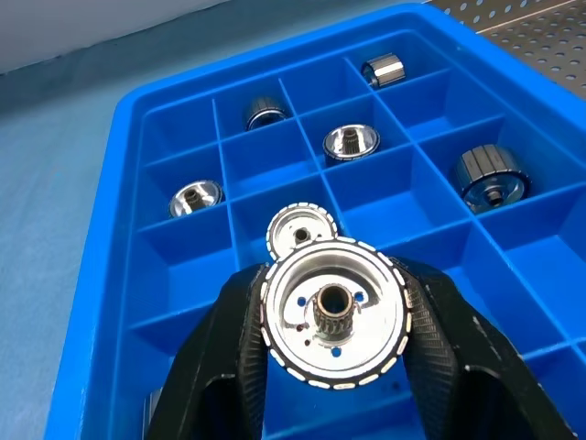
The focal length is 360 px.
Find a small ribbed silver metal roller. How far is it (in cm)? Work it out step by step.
Pixel: (383, 71)
Endpoints: (364, 78), (402, 64)
Size in the image = √((402 − 364)² + (78 − 64)²) = 40 px
Real size ≈ 2.6 cm
Distance from the camera = focal length × real size / size in the image = 360 × 2.6 / 40 = 23.4 cm
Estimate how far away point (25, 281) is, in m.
0.267
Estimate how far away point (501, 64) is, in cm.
18.6
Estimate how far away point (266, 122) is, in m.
0.245
